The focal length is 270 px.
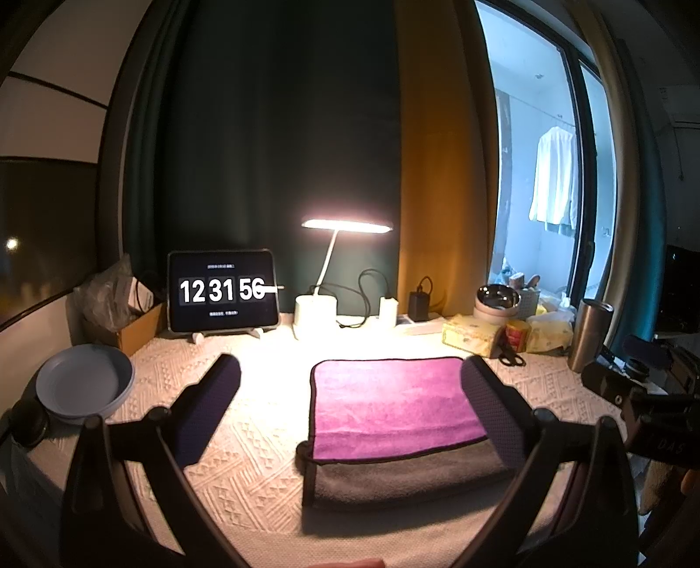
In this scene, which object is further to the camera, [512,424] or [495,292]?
[495,292]

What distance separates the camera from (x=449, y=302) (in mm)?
679

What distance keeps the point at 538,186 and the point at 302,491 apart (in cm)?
229.5

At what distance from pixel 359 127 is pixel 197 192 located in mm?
400

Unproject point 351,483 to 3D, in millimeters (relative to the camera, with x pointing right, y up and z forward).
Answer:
(4, -200, 213)

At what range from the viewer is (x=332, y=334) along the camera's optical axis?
58.6 centimetres

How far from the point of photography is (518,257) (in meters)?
2.250

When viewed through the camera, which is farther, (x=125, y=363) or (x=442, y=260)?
(x=442, y=260)

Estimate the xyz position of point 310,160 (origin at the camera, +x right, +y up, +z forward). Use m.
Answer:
(-0.083, 0.272, 0.548)

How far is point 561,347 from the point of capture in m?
0.496

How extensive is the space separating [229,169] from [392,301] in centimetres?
48.0

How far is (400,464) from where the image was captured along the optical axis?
0.804ft

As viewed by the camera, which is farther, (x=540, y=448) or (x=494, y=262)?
(x=494, y=262)

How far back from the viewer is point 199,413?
7.0cm

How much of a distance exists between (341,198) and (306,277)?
203 mm

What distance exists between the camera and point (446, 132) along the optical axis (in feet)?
1.768

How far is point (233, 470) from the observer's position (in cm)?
21.9
